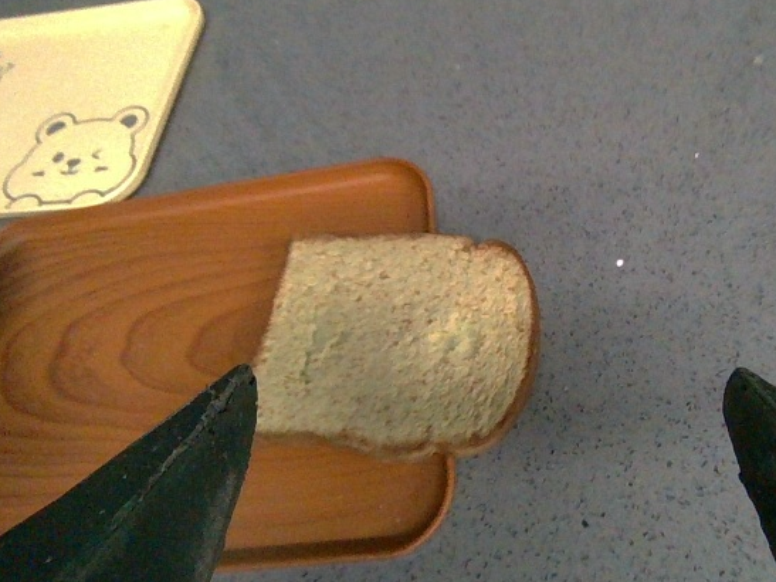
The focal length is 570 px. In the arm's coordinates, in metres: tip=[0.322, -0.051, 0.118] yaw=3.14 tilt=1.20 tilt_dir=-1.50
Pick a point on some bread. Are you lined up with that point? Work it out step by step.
Bread: pixel (402, 341)
Spot straight below the gripper: (530, 564)
Gap right in the picture ≈ -0.051 m
Gap up in the picture ≈ 0.089 m
Picture right, in the arm's axes = (cos(yaw), sin(yaw)) = (cos(3.14), sin(3.14)) = (-1.000, 0.002)
Picture up, in the arm's axes = (-sin(yaw), cos(yaw)) = (-0.002, -1.000)
Move = gap right × picture right + gap up × picture up = -0.051 × (-1.000, 0.002) + 0.089 × (-0.002, -1.000) = (0.051, -0.089) m
New position = tip + move = (0.322, -0.051) + (0.051, -0.089) = (0.373, -0.140) m
Length of the move = √(0.051² + (-0.089)²) = 0.103 m
Lined up (within 0.02 m)? 0.103 ≥ 0.02, so no
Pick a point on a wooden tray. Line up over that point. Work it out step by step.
Wooden tray: pixel (129, 303)
Spot straight below the gripper: (530, 564)
Gap right in the picture ≈ -0.226 m
Gap up in the picture ≈ 0.140 m
Picture right, in the arm's axes = (cos(yaw), sin(yaw)) = (cos(3.14), sin(3.14)) = (-1.000, 0.002)
Picture up, in the arm's axes = (-sin(yaw), cos(yaw)) = (-0.002, -1.000)
Move = gap right × picture right + gap up × picture up = -0.226 × (-1.000, 0.002) + 0.140 × (-0.002, -1.000) = (0.226, -0.140) m
New position = tip + move = (0.322, -0.051) + (0.226, -0.140) = (0.548, -0.191) m
Length of the move = √(0.226² + (-0.140)²) = 0.266 m
Lined up to begin with (within 0.02 m)? 0.266 ≥ 0.02, so no
